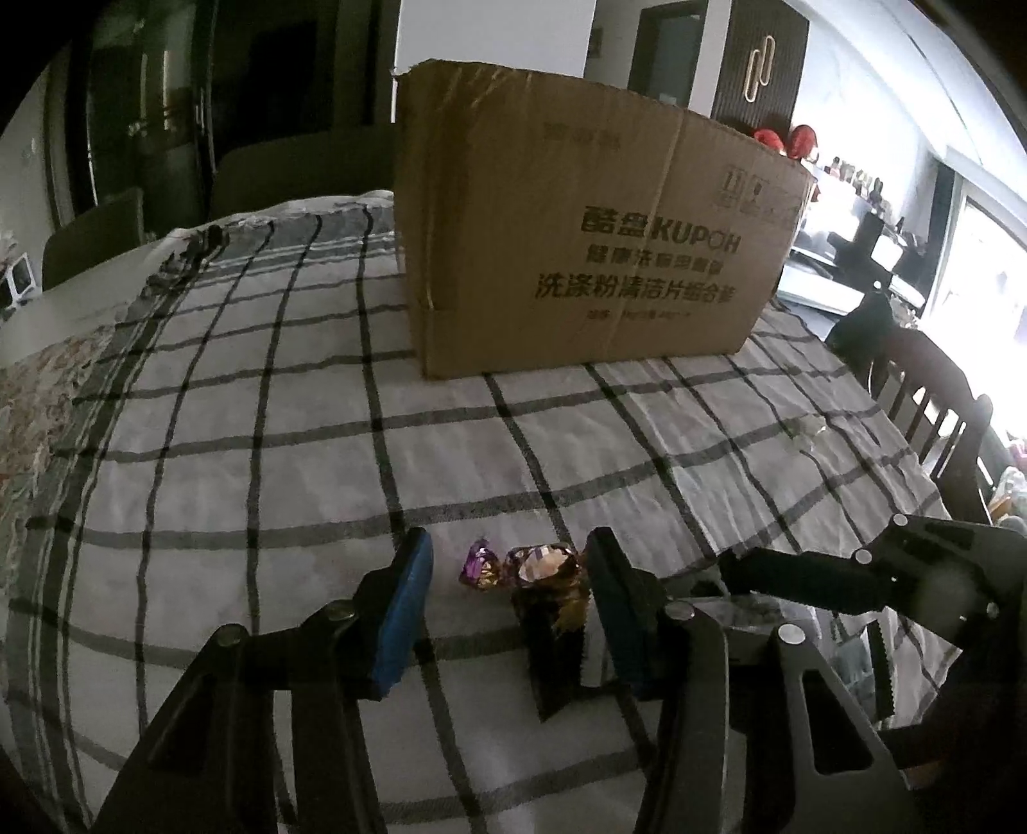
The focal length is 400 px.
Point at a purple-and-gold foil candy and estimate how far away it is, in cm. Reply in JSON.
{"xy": [483, 571], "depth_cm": 12.1}
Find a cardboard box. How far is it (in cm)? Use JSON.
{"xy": [572, 221], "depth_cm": 14.6}
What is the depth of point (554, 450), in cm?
17.6
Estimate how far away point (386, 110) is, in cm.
85.9
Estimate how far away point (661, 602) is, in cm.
8.0
